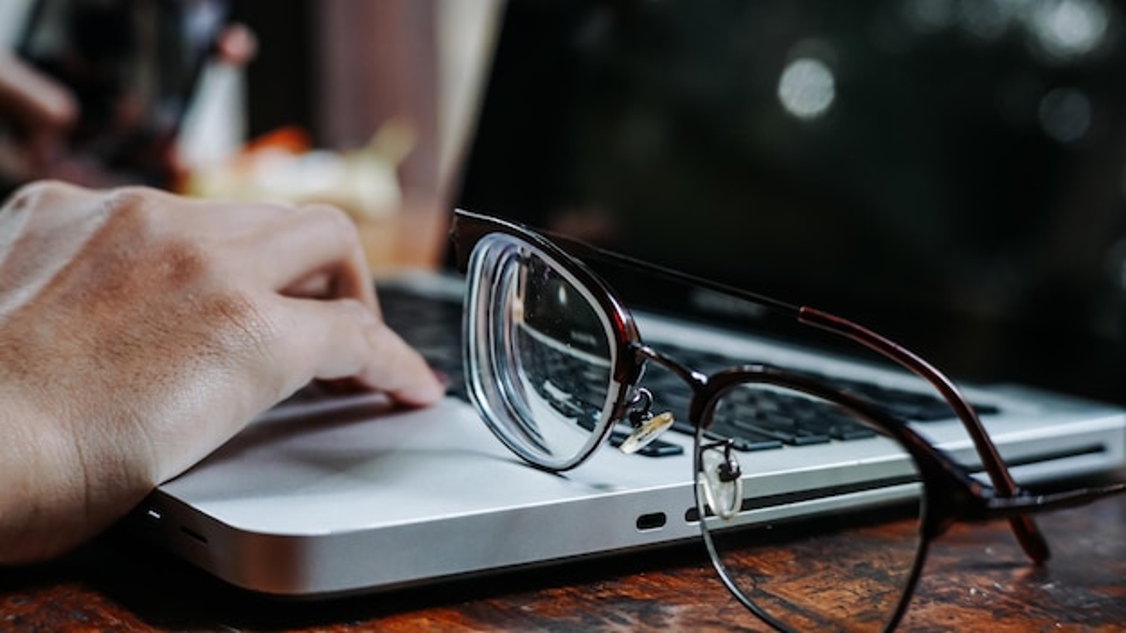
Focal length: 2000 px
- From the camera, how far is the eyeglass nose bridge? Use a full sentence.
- The range from the camera to the eyeglass nose bridge is 38.2 cm.
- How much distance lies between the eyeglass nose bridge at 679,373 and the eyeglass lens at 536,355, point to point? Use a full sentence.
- The distance separating the eyeglass nose bridge at 679,373 and the eyeglass lens at 536,355 is roughly 4.2 cm.
